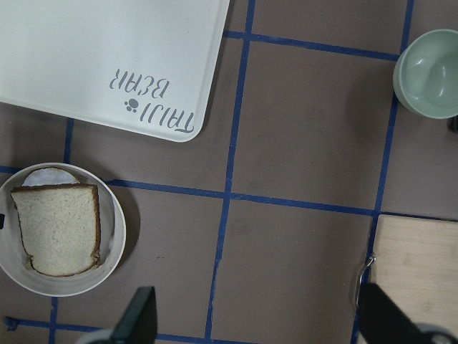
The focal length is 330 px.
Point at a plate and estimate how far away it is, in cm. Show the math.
Position in the image: (13, 257)
Edges: (62, 163), (62, 296)
Apparent size = 296 - 163 = 133 px
Real size ≈ 19.9 cm
Depth = focal length · real size / apparent size = 330 · 19.9 / 133 = 49.4 cm
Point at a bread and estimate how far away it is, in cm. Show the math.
Position in the image: (59, 218)
Edges: (21, 232), (99, 228)
Apparent size = √((99 - 21)² + (232 - 228)²) = 78 px
Real size ≈ 11.5 cm
Depth = focal length · real size / apparent size = 330 · 11.5 / 78 = 48.7 cm
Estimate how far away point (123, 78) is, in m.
0.49
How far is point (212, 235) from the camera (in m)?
0.52
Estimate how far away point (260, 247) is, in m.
0.52
